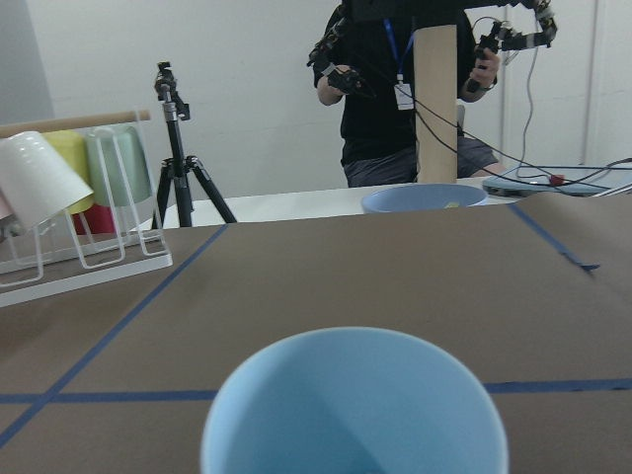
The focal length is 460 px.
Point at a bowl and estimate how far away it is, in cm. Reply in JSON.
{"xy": [433, 195], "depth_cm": 81.2}
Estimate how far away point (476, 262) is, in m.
0.449
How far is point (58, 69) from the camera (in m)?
2.438
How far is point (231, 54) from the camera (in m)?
2.353
